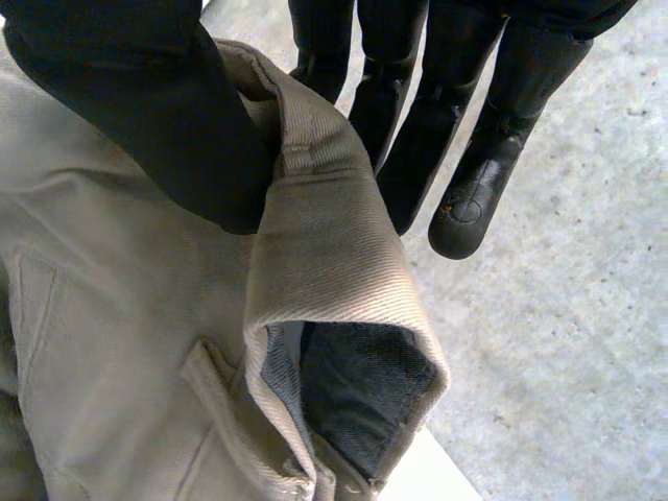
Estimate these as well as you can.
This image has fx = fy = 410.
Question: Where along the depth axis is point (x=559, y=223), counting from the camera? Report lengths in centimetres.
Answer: 63.9

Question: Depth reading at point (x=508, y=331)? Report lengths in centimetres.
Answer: 65.9

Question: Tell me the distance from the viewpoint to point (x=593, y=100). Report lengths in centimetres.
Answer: 62.8

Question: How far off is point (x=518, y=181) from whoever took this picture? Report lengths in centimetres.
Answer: 66.2

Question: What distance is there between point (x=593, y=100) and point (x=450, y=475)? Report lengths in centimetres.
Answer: 62.2

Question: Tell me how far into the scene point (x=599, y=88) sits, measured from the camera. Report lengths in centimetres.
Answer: 62.6

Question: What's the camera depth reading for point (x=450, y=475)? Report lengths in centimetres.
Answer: 63.6

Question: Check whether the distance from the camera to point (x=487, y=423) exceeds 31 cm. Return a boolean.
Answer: true

